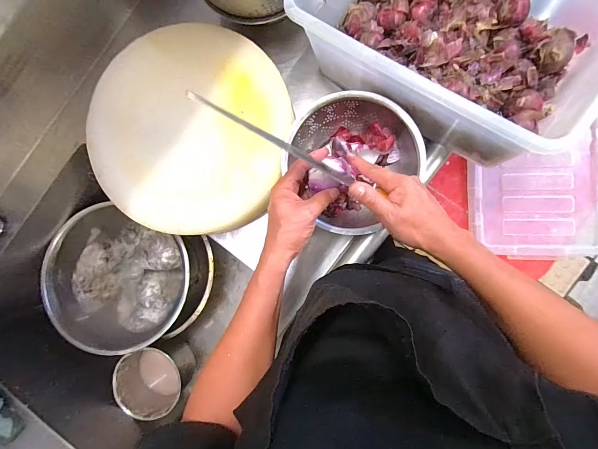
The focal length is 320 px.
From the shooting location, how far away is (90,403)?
710 mm

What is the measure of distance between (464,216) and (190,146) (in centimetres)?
67.5

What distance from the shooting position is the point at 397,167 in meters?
0.568

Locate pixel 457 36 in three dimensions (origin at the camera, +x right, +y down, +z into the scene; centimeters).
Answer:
(25.7, -30.4, 51.0)

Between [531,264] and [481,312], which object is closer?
[481,312]

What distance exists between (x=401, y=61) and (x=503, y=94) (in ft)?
0.538

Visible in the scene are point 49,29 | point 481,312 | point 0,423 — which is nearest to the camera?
point 481,312

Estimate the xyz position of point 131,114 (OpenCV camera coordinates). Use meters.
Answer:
(-0.291, -0.191, 0.548)

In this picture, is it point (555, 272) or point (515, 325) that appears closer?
point (515, 325)

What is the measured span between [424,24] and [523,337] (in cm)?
50.3

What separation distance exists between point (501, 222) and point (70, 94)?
39.02 inches

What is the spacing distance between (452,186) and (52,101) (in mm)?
908

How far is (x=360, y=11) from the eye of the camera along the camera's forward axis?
21.40 inches

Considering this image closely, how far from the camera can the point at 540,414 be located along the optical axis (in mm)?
193

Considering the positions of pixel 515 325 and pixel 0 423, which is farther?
pixel 0 423

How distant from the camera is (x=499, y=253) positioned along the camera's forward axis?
78.2cm

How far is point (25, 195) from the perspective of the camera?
2.164ft

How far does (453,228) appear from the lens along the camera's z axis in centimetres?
35.8

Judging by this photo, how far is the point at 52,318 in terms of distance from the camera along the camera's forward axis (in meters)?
0.720

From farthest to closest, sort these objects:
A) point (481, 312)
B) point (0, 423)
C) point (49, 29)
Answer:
point (0, 423)
point (49, 29)
point (481, 312)

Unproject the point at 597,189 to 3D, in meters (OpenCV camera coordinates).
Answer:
(0.719, -0.083, 0.759)

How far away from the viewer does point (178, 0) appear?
0.666 meters

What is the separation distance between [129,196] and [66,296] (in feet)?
1.360
